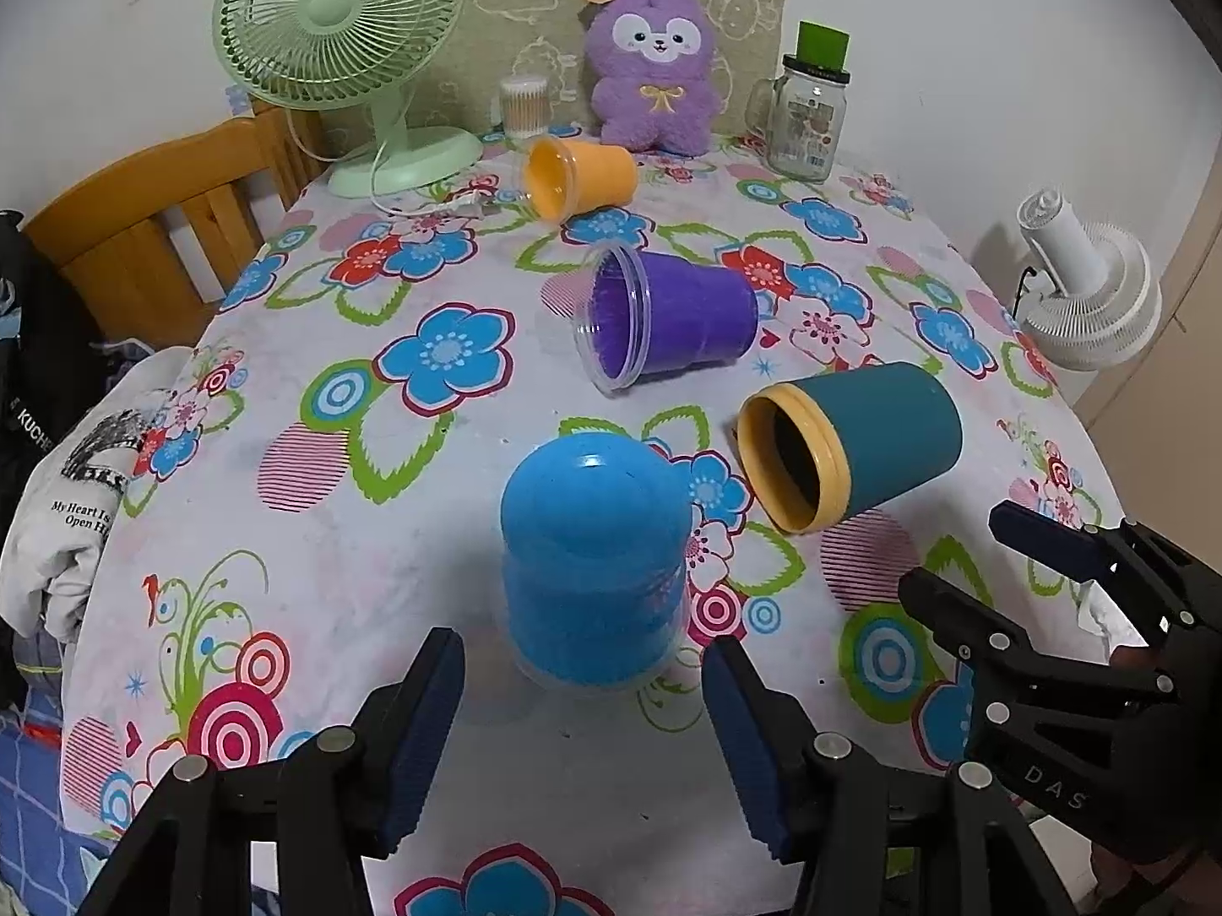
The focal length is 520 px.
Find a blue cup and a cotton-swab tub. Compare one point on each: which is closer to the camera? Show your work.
Blue cup: at (592, 562), depth ≈ 13.2 cm
Cotton-swab tub: at (524, 103), depth ≈ 44.9 cm
Depths: 13.2 < 44.9
Closer to the camera: blue cup
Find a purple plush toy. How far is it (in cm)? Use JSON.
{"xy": [653, 69], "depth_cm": 38.2}
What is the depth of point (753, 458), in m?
0.24
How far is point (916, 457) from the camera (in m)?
0.20
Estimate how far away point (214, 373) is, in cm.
29.0
